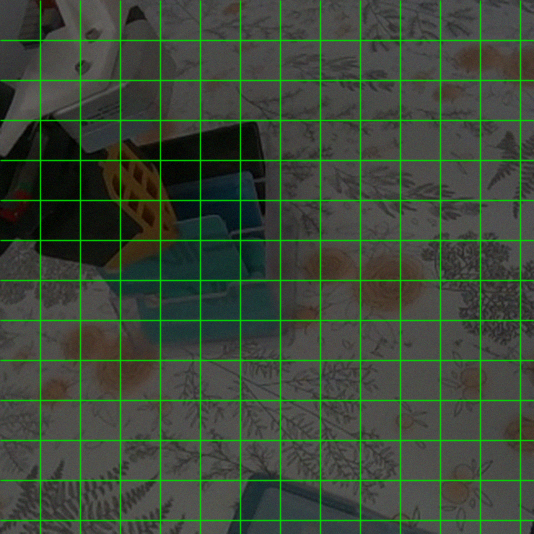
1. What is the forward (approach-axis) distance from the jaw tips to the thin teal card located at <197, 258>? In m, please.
Something like 0.269m.
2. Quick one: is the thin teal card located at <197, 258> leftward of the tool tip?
Yes
